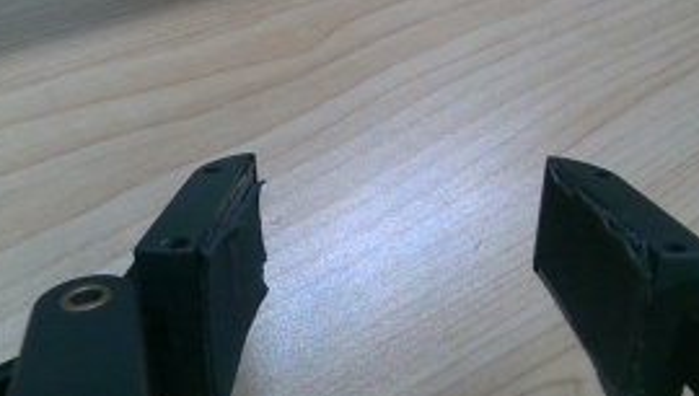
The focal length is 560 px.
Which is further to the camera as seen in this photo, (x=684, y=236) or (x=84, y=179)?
(x=84, y=179)

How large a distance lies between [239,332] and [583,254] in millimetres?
58

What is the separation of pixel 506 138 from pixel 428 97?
28 mm

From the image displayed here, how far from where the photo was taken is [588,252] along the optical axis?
89 millimetres

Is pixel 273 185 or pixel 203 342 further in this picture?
pixel 273 185

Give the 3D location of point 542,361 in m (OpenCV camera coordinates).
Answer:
(0.048, 0.041, 0.139)

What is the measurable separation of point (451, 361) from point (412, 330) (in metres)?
0.01

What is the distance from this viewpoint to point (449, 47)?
0.19 meters

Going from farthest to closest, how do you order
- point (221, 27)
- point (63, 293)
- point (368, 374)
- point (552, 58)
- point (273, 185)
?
point (552, 58) → point (221, 27) → point (273, 185) → point (368, 374) → point (63, 293)

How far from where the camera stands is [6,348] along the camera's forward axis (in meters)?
0.12

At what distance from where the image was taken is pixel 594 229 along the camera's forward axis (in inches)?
3.42

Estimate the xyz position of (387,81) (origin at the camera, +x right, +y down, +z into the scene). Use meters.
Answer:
(0.012, -0.037, 0.178)

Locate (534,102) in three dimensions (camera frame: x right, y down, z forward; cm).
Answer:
(6.2, -3.2, 18.5)

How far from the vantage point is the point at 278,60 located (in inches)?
6.85

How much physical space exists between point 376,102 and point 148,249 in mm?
109

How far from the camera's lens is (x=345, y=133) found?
16.4cm

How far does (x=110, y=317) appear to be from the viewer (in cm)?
7.0

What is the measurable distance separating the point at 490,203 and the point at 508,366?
0.154 ft

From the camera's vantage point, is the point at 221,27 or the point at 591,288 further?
the point at 221,27

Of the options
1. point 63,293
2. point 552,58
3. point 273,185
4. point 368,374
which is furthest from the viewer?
point 552,58

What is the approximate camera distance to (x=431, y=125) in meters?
0.17

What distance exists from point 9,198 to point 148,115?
0.04 meters

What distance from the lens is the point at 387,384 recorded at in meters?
0.13
